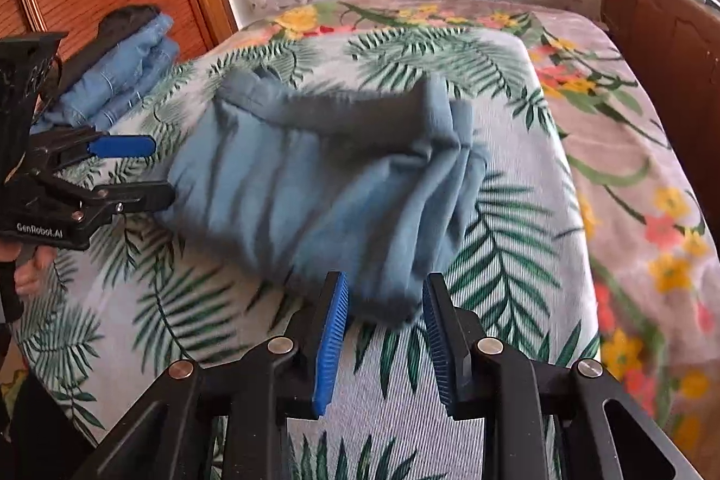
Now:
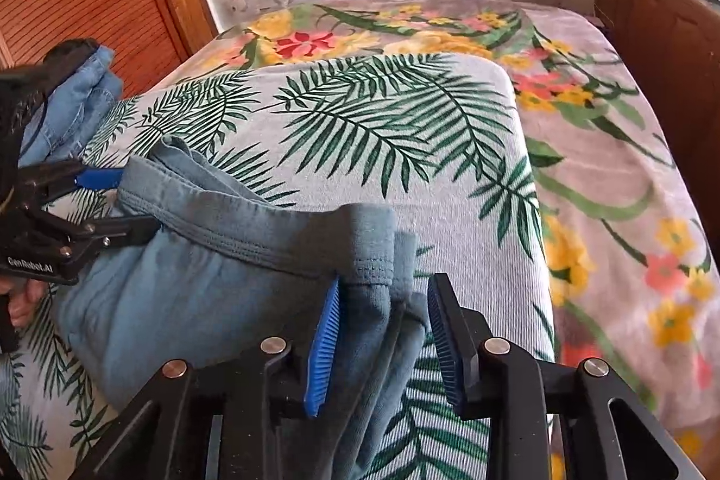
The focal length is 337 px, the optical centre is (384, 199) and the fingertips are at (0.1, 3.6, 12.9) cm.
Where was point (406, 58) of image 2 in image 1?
[445, 30]
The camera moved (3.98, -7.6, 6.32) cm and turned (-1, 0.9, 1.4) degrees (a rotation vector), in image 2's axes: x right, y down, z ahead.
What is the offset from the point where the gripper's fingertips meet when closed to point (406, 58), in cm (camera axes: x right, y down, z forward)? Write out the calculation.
In image 1: (445, 30)
Lens distortion: too large to triangulate
Estimated depth ≈ 29.1 cm
Right of the camera ≈ 2.1 cm
Down from the camera ≈ -13.0 cm
From the fingertips = (right, down, depth) - fingertips = (2.1, -13.0, 29.1) - (0.1, 3.6, 12.9) = (2.0, -16.6, 16.2) cm
Would the fingertips close on that exact spot? no
